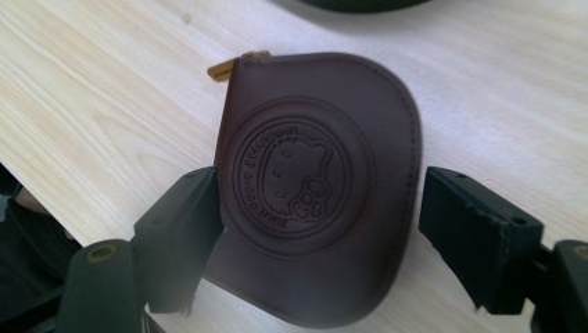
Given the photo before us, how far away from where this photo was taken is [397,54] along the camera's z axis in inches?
5.26

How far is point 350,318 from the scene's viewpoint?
116 millimetres

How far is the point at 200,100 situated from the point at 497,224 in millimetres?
144

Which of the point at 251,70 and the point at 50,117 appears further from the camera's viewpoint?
the point at 50,117

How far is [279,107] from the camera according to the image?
4.81 inches

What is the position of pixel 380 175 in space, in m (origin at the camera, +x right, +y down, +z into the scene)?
(0.032, 0.003, 0.110)

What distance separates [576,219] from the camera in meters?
0.12

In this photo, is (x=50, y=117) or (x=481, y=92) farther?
(x=50, y=117)

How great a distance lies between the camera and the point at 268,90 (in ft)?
0.41

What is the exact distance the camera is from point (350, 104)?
0.11m

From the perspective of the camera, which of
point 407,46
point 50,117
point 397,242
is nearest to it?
point 397,242

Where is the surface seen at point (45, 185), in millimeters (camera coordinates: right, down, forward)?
(-163, 13, 196)

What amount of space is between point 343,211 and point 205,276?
68mm

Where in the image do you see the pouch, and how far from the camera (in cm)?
(312, 188), 11.7 cm

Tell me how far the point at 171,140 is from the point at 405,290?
0.14m

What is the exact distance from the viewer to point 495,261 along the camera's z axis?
67 mm

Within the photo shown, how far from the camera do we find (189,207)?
0.08 meters

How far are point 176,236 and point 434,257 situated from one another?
10.8 cm
